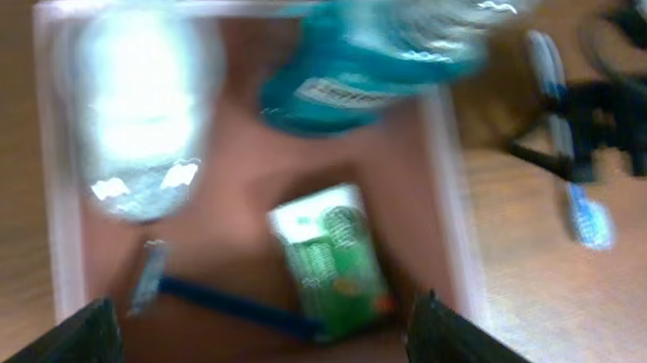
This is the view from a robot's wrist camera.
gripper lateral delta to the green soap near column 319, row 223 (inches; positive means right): +1.3
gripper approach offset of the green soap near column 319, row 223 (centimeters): 15.4
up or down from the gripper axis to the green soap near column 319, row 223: down
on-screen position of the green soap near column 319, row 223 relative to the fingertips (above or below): above
